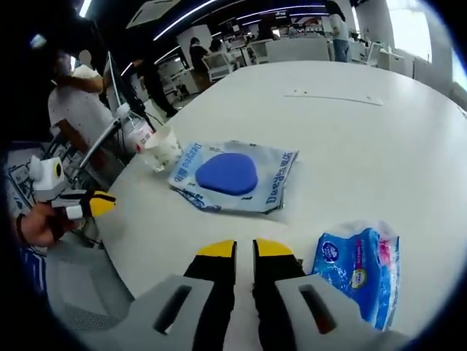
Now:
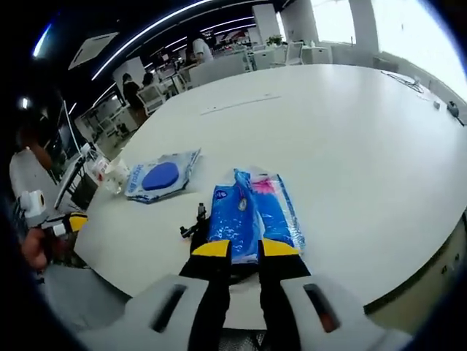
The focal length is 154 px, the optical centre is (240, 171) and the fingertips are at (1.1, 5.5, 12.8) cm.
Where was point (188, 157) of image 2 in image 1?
[277, 158]
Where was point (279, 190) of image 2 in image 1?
[396, 263]
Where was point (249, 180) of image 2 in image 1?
[378, 246]
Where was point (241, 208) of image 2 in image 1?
[355, 283]
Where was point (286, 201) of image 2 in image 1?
[396, 279]
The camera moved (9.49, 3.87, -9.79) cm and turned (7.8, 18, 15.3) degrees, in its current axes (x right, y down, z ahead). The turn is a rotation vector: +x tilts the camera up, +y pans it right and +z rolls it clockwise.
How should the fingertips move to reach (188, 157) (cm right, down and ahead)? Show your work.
Match in image 1: (277, 158)
Lens distortion: small
With the camera's turn undone = (277, 158) rotated by (-7.8, -18, -15.3) degrees = (227, 176)
Shift in x = 227 − 188 = 39 px
Pixels from centre = 227 − 240 = -13 px
Depth = (focal length × move right − pixels from centre × move ahead) / shift = (154 × 9.49 − (-13) × (-9.79)) / 39 = (1461.46 − 127.27) / 39 = 1334.19 / 39 = 34.2 cm
Right of the camera ≈ -12.0 cm
Down from the camera ≈ -3.2 cm
From the fingertips = (right, down, depth) − fingertips = (-12.0, -3.2, 34.2) − (1.1, 5.5, 12.8) = (-13.1, -8.7, 21.4) cm
Between the fingers? no
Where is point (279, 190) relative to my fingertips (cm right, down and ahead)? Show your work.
Match in image 1: (396, 263)
Lens distortion: too large to triangulate
Estimated depth ≈ 21.1 cm
Right of the camera = (x − centre x) × depth / focal length = (279 − 240) × 21.1 / 154 = 5.3 cm
Down from the camera = (y − centre y) × depth / focal length = (190 − 171) × 21.1 / 154 = 2.6 cm
From the fingertips = (right, down, depth) − fingertips = (5.3, 2.6, 21.1) − (1.1, 5.5, 12.8) = (4.2, -2.9, 8.3) cm
Between the fingers? no
